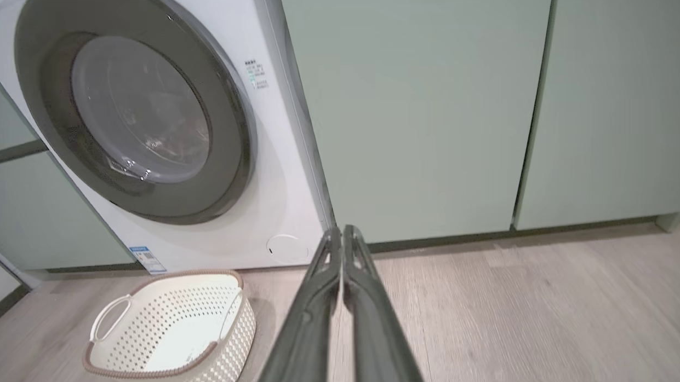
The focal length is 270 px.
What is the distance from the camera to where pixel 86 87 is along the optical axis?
52.9 centimetres

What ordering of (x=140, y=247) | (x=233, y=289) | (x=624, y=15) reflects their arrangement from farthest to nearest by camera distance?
(x=140, y=247), (x=233, y=289), (x=624, y=15)

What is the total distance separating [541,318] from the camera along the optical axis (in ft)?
1.724

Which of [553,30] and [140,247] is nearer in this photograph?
[553,30]

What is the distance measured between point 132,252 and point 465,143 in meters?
0.943

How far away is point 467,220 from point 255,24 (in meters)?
0.589

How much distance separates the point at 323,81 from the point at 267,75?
0.323ft

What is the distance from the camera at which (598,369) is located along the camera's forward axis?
430mm

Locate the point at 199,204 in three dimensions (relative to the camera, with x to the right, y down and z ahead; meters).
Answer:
(-0.320, 0.031, 0.609)

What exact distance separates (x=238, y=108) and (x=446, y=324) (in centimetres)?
59.1

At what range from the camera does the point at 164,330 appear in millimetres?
645

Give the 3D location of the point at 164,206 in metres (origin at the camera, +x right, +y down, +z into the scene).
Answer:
(-0.414, 0.037, 0.630)

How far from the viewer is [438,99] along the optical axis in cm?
48.4

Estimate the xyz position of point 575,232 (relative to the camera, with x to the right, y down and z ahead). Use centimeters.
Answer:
(63.1, 11.1, 69.6)

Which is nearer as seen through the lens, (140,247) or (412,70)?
(412,70)

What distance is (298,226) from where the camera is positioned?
663 mm

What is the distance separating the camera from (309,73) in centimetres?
47.1

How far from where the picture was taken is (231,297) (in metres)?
0.608

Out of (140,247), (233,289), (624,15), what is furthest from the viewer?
(140,247)

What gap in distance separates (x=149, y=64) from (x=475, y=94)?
1.982 feet

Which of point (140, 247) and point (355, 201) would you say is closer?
point (355, 201)

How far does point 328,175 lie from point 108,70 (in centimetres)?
48.5

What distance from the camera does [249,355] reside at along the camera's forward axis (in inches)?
22.55
